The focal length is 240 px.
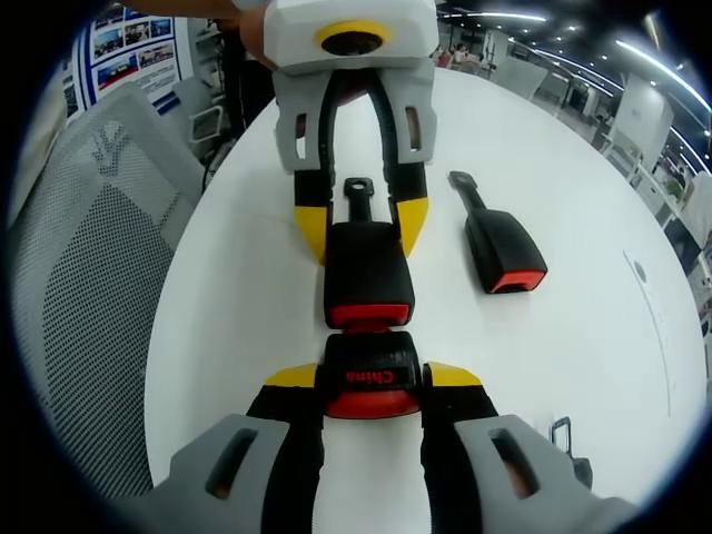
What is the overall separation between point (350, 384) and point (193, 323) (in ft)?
0.441

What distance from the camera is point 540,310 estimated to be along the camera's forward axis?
0.525 ft

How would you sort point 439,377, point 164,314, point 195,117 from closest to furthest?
point 439,377
point 164,314
point 195,117

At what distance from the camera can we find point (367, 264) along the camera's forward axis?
145mm

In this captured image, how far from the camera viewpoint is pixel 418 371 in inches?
4.30

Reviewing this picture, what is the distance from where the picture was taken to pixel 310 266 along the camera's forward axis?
0.180 meters

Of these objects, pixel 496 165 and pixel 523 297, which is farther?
pixel 496 165

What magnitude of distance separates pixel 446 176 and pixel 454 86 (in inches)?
25.01

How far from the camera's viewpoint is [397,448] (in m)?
0.106

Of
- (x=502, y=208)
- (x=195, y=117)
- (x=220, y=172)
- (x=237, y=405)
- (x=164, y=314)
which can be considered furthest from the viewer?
(x=195, y=117)

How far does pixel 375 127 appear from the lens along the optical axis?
330 millimetres

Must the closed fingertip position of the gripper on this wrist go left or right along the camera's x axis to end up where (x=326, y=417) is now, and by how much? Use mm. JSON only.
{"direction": "left", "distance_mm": 26}

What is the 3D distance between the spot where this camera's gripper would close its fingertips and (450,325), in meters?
0.067

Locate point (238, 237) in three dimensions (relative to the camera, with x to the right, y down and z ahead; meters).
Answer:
(-0.116, -0.027, 0.196)

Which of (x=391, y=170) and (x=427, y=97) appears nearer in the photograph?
(x=427, y=97)

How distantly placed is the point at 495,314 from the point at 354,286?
0.371ft

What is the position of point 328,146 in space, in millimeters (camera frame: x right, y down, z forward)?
(-20, -69, 123)

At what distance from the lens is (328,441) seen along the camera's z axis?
0.108 metres

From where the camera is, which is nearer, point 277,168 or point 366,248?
point 366,248

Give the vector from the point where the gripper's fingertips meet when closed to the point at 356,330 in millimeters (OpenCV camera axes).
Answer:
(-8, -25, 4)

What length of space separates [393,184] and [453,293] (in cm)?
9.2

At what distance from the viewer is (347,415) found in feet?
0.322

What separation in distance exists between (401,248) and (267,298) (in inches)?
4.01

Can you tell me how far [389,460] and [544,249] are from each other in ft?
0.784

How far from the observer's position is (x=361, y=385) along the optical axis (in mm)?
102

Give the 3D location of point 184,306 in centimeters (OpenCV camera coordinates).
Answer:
(-14.9, 3.3, 15.2)

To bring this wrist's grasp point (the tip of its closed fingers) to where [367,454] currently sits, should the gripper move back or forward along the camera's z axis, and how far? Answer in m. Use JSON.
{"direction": "back", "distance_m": 0.021}
